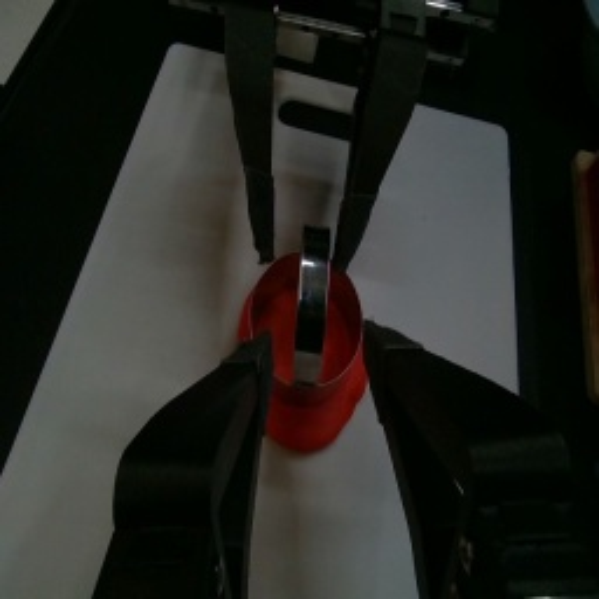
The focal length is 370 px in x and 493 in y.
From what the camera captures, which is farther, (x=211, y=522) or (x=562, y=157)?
(x=562, y=157)

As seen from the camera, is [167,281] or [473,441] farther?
[167,281]

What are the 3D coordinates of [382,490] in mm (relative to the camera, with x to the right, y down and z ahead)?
(43, 73, 187)

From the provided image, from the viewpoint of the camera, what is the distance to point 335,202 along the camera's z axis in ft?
0.799

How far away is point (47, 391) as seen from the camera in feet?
0.633

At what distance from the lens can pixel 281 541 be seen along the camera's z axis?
177 mm

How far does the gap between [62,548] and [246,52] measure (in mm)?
190

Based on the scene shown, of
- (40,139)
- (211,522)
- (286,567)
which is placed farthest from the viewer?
(40,139)

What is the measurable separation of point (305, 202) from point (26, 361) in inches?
6.87

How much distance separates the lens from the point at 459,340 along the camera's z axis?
0.218 meters

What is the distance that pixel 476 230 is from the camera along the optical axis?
0.803 ft

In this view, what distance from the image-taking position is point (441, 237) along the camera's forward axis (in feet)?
0.791

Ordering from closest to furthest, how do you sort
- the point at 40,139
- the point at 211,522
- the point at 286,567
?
the point at 211,522, the point at 286,567, the point at 40,139

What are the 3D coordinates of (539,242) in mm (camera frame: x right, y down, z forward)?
(162, -29, 245)

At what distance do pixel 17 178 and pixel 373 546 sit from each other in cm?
26.9

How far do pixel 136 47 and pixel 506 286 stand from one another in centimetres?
29.5

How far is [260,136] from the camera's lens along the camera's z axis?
165mm

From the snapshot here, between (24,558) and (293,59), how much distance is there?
0.286m

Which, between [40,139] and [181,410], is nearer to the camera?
[181,410]

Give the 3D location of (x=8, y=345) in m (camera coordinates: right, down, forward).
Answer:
(-0.160, 0.019, 0.199)

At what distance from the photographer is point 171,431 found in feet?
0.259

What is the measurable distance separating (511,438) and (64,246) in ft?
0.791

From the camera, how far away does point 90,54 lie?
27.3 centimetres
